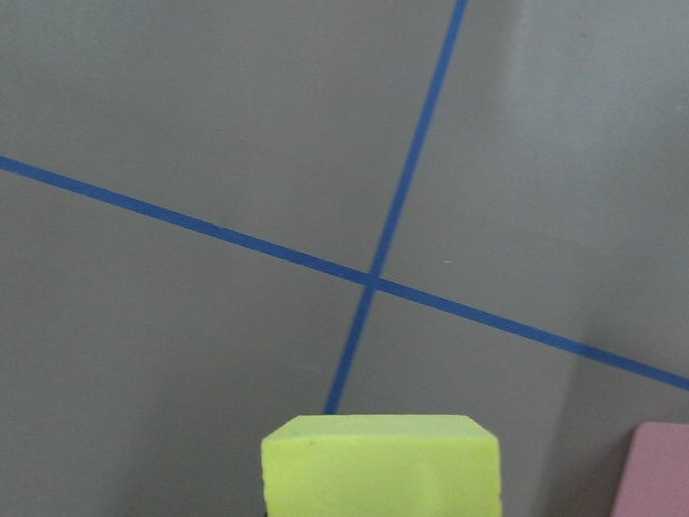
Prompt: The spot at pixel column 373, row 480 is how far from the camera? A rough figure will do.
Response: The spot at pixel column 373, row 480 sits about 11 centimeters away.

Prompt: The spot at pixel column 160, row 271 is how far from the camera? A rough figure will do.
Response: The spot at pixel column 160, row 271 sits about 39 centimeters away.

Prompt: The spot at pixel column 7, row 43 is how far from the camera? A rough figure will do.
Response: The spot at pixel column 7, row 43 sits about 39 centimeters away.

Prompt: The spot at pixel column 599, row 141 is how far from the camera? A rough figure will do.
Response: The spot at pixel column 599, row 141 sits about 48 centimeters away.

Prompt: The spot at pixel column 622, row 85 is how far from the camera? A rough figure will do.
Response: The spot at pixel column 622, row 85 sits about 50 centimeters away.

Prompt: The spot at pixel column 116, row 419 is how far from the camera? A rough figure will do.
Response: The spot at pixel column 116, row 419 sits about 38 centimeters away.

